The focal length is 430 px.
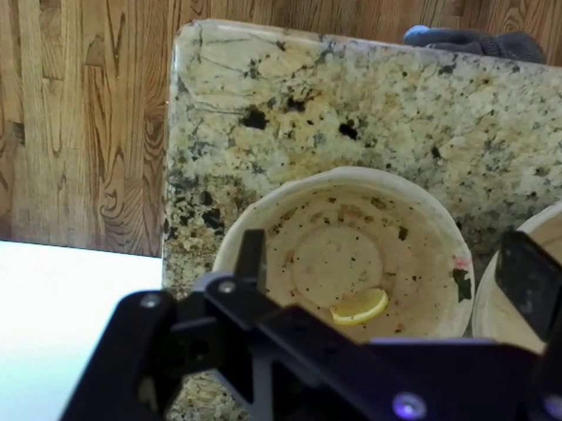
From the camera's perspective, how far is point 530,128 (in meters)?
0.350

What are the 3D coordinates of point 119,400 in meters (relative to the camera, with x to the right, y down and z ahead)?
(-0.029, 0.034, 0.079)

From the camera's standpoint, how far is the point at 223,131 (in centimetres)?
36.2

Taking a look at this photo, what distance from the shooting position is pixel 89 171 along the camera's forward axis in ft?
4.423

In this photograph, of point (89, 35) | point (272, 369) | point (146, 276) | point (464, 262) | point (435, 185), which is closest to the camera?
point (272, 369)

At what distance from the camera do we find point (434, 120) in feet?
1.154

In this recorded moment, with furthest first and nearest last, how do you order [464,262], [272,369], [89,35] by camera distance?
1. [89,35]
2. [464,262]
3. [272,369]

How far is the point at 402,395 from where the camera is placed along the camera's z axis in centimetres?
6.9

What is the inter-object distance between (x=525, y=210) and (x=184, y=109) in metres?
0.307

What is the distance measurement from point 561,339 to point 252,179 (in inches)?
11.94

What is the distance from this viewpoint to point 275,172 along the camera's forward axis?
0.370 metres

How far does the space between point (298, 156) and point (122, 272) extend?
1.140 m

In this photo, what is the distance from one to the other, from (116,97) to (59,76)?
0.168 m

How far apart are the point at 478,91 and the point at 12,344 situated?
117.4cm

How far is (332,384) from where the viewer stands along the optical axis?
75 mm

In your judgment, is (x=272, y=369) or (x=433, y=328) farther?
(x=433, y=328)

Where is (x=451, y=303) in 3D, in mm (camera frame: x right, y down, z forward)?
(138, 75, 341)

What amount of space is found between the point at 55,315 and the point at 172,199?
0.990 meters

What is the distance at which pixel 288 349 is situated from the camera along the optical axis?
8.5 cm

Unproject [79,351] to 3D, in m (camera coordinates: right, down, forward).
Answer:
(-0.491, 0.345, 1.080)

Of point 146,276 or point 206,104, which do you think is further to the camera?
point 146,276

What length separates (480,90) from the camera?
344mm

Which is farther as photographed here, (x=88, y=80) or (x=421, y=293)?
(x=88, y=80)
